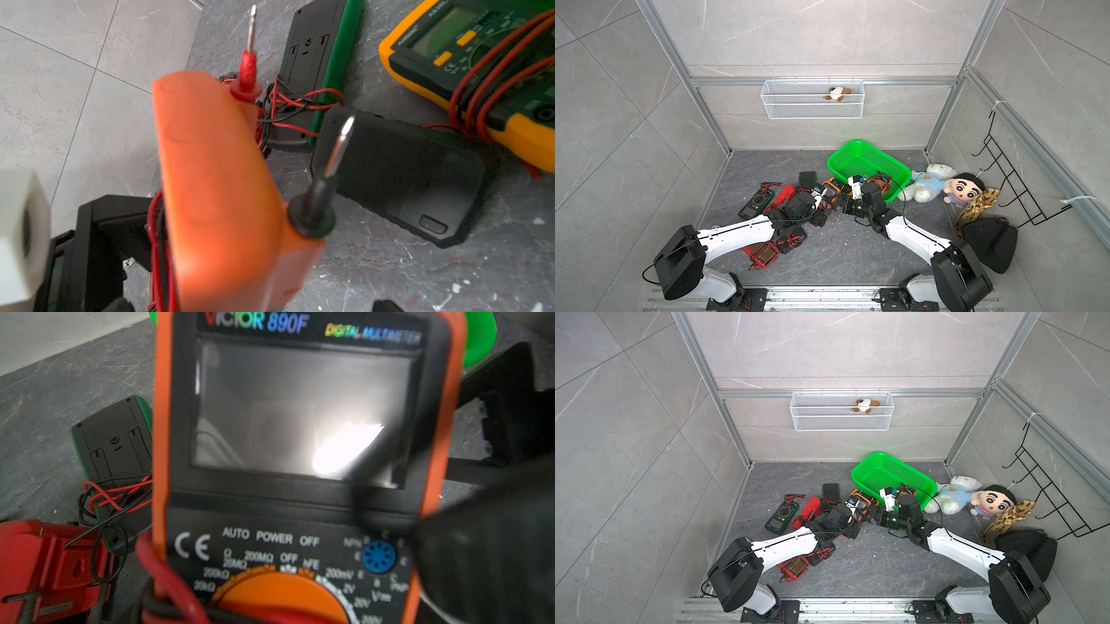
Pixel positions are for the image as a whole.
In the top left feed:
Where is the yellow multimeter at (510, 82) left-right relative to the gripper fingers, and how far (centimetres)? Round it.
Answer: 13 to the right
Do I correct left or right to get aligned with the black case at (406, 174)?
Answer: right
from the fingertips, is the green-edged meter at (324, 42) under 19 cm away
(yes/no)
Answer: No
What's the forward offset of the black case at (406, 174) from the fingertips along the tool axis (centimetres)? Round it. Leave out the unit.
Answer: 9
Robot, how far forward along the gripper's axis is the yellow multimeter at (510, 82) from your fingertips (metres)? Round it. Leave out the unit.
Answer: 0.08
